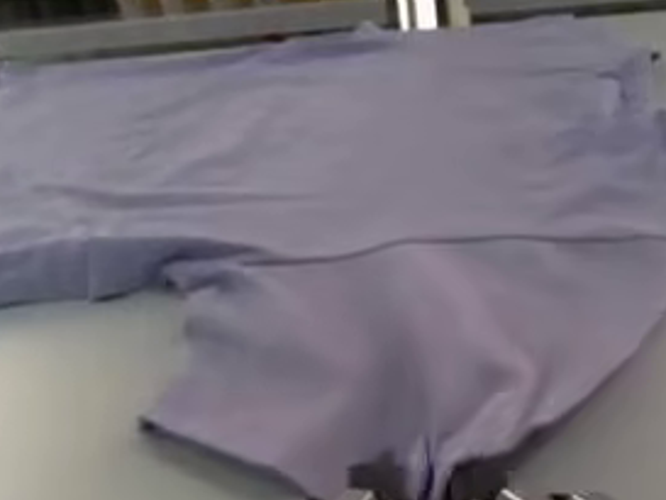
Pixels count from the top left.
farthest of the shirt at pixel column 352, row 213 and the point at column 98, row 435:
the shirt at pixel column 352, row 213
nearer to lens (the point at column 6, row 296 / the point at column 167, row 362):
the point at column 167, row 362
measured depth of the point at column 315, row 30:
50 in
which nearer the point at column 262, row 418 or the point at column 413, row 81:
the point at column 262, row 418
